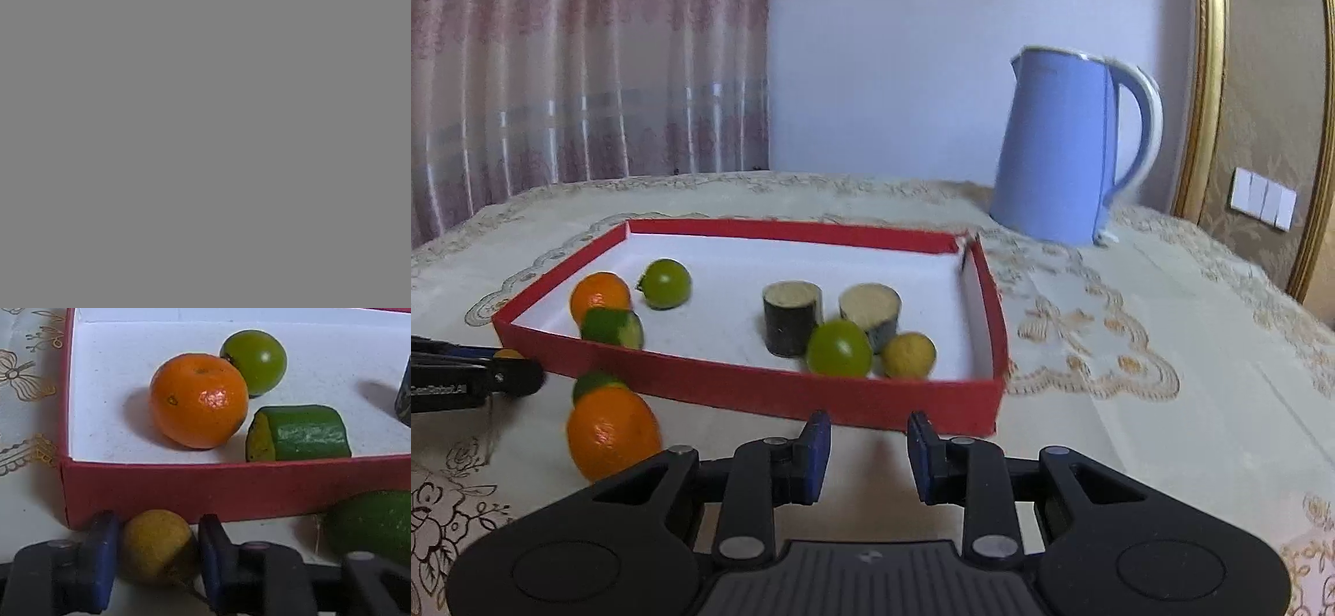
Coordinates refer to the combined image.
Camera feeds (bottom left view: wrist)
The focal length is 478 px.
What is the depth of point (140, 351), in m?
0.29
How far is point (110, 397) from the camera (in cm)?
24.5
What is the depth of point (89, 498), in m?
0.16
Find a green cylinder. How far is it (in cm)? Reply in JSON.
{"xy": [299, 432], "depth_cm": 18.1}
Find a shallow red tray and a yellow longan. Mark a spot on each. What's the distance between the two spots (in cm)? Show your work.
Shallow red tray: pixel (238, 489), depth: about 16.5 cm
Yellow longan: pixel (158, 547), depth: about 13.6 cm
Difference in the image plane: about 3.1 cm
Depth difference = 16.5 - 13.6 = 2.9 cm
Total distance = sqrt(difference in the image plane^2 + depth difference^2) = sqrt(3.1^2 + 2.9^2) = 4.2 cm
